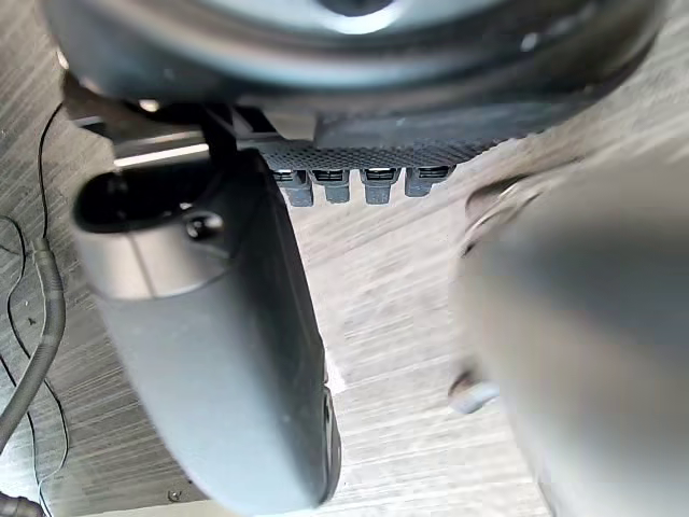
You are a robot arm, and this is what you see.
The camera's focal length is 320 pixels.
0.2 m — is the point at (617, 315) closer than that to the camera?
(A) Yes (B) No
(A) Yes
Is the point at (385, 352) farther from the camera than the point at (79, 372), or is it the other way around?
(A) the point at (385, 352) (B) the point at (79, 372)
(B) the point at (79, 372)
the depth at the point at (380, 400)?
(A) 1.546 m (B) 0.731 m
(B) 0.731 m
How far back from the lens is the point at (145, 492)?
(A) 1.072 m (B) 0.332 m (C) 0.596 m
(A) 1.072 m
